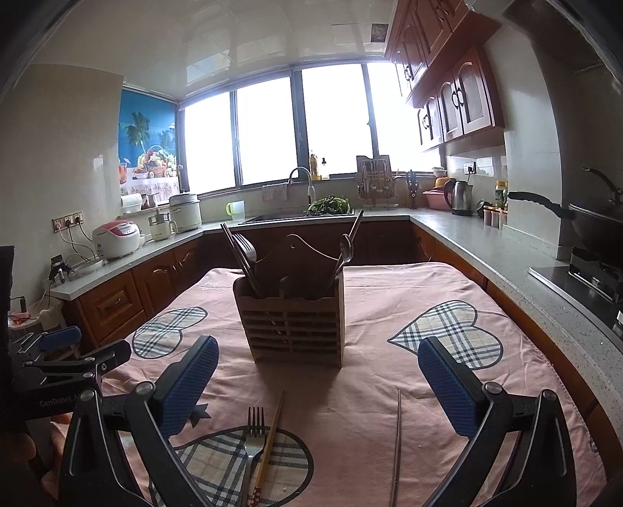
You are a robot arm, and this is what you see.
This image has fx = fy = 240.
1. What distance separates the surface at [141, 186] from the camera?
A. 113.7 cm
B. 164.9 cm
B. 164.9 cm
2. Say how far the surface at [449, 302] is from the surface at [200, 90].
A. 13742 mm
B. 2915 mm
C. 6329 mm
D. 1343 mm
B. 2915 mm
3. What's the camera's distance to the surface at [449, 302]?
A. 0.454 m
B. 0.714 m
A. 0.454 m
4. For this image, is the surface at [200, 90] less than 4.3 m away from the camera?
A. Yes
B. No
A. Yes
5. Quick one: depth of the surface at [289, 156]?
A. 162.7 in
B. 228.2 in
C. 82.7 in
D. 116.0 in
C. 82.7 in
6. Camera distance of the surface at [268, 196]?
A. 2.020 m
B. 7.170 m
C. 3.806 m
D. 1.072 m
A. 2.020 m
